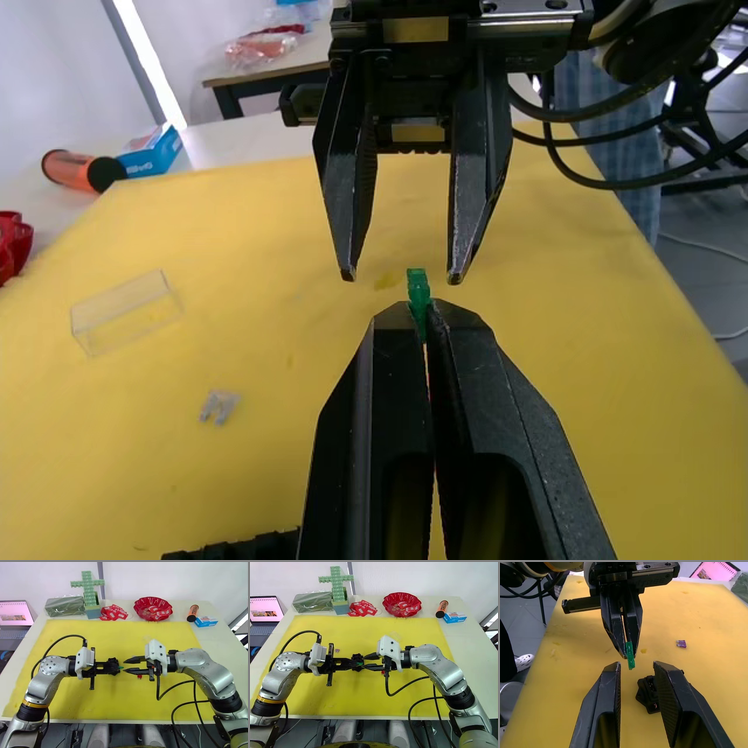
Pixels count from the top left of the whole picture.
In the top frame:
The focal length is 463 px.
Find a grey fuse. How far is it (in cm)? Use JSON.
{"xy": [217, 406], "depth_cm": 24.5}
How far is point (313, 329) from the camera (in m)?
0.281
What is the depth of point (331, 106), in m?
0.143
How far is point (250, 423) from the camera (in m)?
0.231
